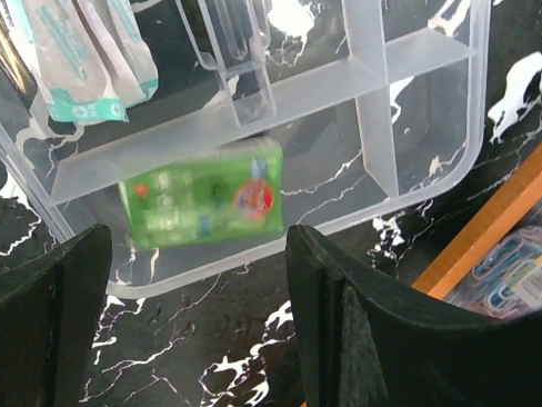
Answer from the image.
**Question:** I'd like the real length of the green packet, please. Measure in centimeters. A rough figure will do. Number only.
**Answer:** 6

